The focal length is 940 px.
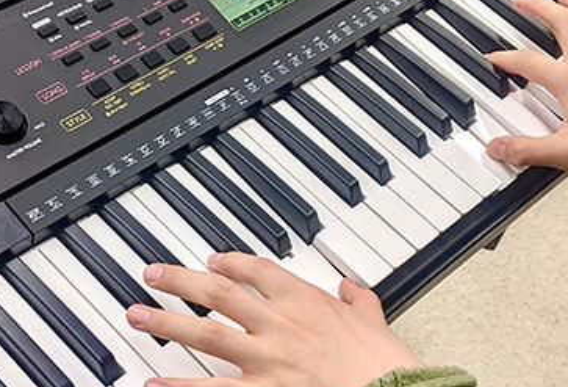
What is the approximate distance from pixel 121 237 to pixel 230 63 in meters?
0.18

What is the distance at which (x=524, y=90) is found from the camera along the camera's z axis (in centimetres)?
87

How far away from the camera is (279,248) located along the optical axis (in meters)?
0.71

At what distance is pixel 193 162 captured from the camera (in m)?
0.74

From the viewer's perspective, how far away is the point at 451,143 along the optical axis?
815mm

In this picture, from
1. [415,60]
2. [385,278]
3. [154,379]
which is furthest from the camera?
[415,60]

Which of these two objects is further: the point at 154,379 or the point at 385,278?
the point at 385,278

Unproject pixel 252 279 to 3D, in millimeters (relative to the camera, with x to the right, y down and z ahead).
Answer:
(-22, 61, 662)

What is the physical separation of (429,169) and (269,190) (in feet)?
0.48

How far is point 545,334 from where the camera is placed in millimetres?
1644

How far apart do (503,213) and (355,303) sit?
17 cm

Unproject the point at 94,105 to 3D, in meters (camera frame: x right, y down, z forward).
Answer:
(-0.15, -0.07, 0.72)

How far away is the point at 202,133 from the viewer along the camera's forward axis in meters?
0.75

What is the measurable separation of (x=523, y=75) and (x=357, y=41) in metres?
0.15

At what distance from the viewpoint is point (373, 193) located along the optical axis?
762 millimetres

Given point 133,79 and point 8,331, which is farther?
point 133,79

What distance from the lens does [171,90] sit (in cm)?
75

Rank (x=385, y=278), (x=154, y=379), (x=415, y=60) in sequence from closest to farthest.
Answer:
(x=154, y=379) → (x=385, y=278) → (x=415, y=60)

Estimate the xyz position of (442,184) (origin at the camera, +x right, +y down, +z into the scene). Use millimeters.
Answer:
(131, -8, 780)

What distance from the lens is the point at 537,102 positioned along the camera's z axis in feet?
2.82

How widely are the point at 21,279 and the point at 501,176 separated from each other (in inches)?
15.9

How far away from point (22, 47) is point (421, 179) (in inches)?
13.3

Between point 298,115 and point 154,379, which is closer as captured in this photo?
point 154,379
